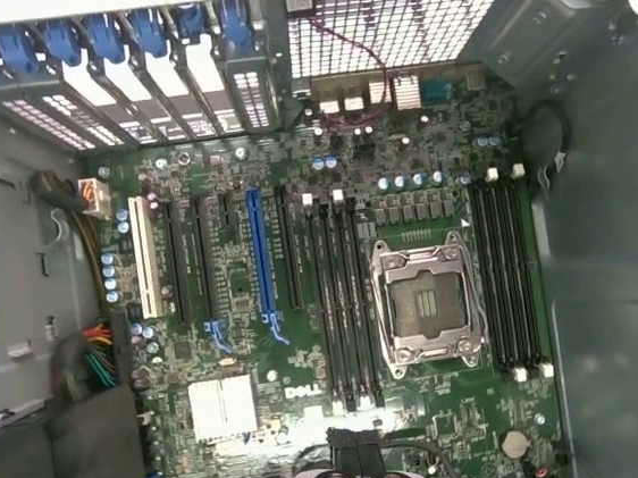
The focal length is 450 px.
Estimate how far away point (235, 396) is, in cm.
32.0
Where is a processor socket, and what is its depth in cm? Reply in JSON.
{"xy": [429, 311], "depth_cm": 33.3}
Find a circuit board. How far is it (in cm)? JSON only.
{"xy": [262, 229], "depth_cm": 32.5}
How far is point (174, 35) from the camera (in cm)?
21.8
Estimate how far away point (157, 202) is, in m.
0.319
